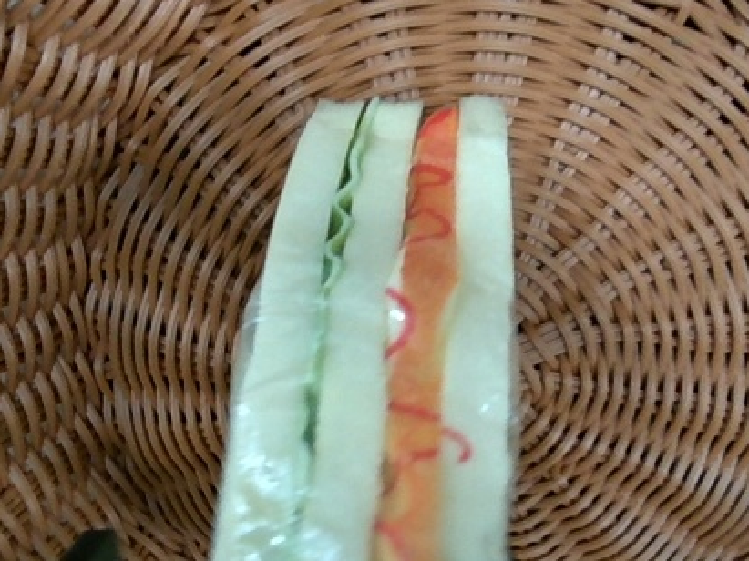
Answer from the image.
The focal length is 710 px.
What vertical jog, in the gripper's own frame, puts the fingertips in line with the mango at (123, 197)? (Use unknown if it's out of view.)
unknown
Give the pixel coordinates of a sandwich. (Use unknown if it's out of view.)
(372, 481)
